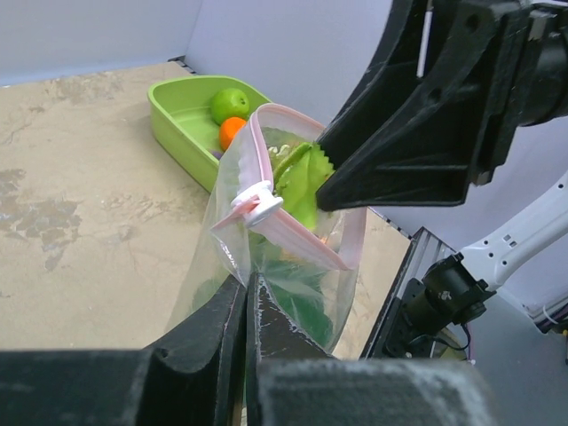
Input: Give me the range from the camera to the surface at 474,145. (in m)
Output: 0.195 metres
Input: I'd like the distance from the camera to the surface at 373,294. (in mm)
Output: 657 millimetres
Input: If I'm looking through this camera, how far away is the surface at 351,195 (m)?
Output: 0.210 metres
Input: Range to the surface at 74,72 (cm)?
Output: 71.7 centimetres
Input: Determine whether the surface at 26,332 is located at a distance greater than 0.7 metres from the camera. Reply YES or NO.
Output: NO
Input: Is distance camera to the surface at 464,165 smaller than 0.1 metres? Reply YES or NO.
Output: NO
